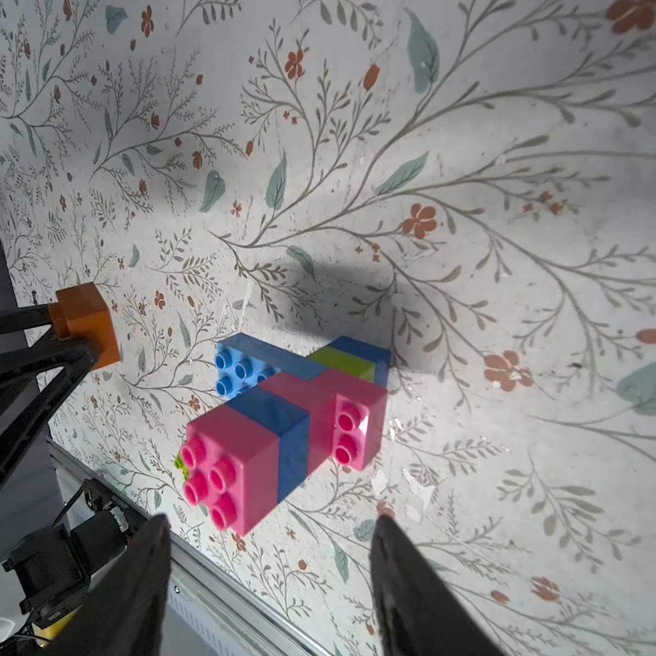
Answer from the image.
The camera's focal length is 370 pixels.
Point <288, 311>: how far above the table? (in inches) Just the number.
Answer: 0.0
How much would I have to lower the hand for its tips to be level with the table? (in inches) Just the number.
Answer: 5.1
